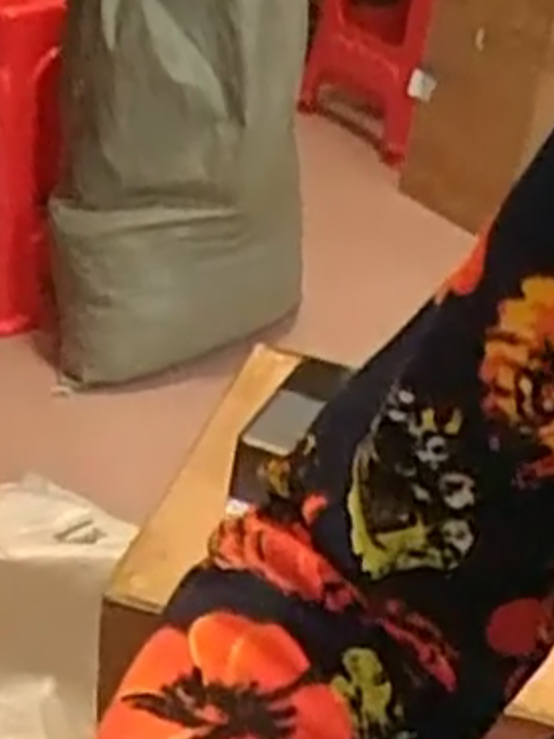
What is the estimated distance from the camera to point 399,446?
299mm

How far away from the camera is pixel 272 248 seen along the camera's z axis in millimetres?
1779

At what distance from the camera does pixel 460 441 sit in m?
0.295

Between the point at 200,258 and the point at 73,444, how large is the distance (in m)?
0.352

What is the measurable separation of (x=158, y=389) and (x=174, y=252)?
225 millimetres

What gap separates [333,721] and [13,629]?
0.791 metres

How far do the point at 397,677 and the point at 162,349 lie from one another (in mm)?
1440

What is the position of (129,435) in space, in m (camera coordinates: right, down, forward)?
(-0.227, 0.103, 1.809)

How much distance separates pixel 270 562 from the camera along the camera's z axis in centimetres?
31.5

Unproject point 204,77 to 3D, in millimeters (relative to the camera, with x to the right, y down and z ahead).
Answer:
(-99, -393, 1622)

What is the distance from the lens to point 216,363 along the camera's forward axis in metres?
1.800

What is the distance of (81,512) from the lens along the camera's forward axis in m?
1.368

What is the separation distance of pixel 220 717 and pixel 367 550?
2.23 inches

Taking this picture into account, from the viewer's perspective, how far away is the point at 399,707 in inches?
12.33

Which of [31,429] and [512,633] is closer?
[512,633]

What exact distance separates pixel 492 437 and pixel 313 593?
63 millimetres

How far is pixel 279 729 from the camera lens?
0.931ft

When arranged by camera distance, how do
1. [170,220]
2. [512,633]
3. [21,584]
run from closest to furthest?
[512,633], [21,584], [170,220]

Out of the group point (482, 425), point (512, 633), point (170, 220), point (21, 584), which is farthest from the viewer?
point (170, 220)

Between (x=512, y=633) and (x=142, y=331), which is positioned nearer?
(x=512, y=633)

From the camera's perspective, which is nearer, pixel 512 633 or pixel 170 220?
pixel 512 633

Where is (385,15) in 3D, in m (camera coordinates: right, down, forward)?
(0.240, -0.785, 2.693)

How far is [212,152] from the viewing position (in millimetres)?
1536
